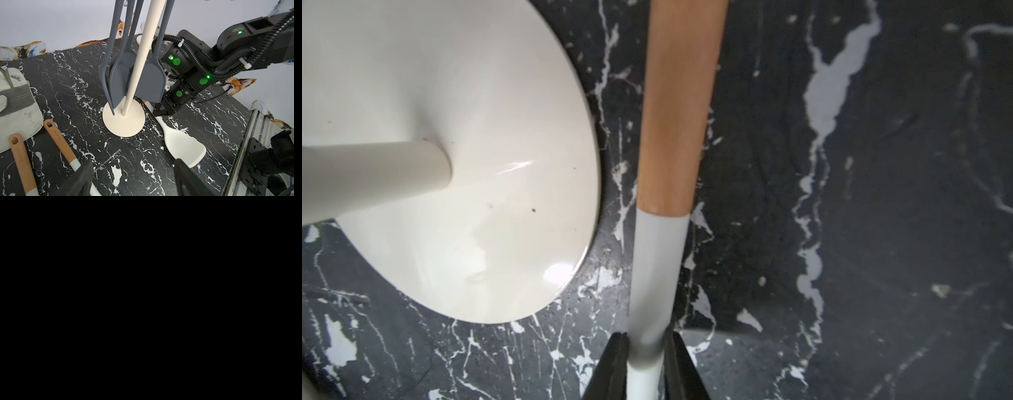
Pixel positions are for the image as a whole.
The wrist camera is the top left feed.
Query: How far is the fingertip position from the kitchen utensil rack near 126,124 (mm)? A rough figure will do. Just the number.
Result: 260
